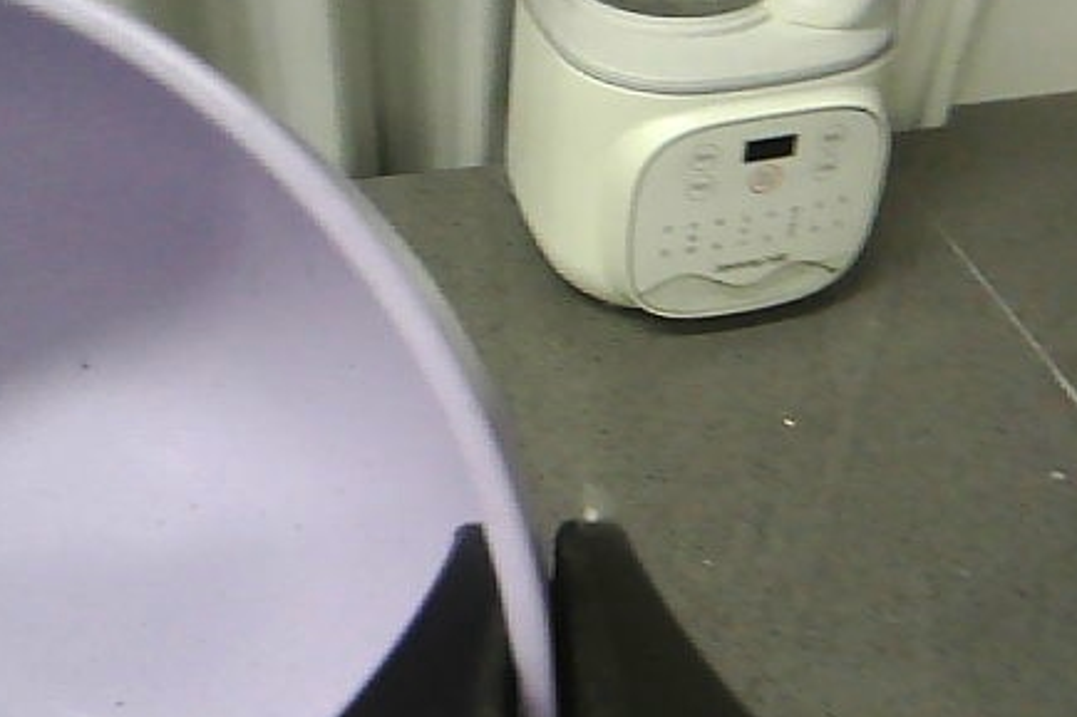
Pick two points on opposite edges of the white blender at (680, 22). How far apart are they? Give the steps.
Actual size ~ 21.5 cm
Edges: (519, 7), (889, 42)
Size in pixels = sqrt((889 - 519)**2 + (42 - 7)**2) = 372 px
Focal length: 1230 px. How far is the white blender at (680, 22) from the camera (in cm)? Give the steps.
Depth = focal length * actual size / size in pixels = 1230 * 21.5 / 372 = 71.1 cm
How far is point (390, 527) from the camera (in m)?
0.15
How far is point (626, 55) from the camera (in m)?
0.67
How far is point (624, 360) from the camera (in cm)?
75.2
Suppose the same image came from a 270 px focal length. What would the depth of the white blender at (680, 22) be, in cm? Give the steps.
Depth = focal length * actual size / size in pixels = 270 * 21.5 / 372 = 15.6 cm
